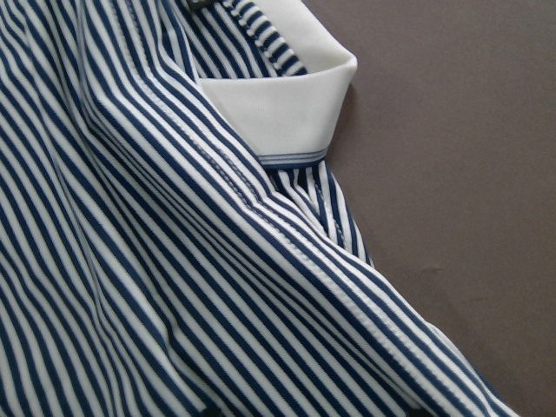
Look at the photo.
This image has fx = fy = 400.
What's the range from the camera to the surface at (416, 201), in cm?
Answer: 17.1 centimetres
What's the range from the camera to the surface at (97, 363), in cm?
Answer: 16.2 centimetres
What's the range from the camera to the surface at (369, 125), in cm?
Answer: 17.9 centimetres
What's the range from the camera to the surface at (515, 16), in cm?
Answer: 18.5 centimetres
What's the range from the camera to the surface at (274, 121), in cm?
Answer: 17.0 centimetres
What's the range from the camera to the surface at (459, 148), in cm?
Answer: 17.5 centimetres
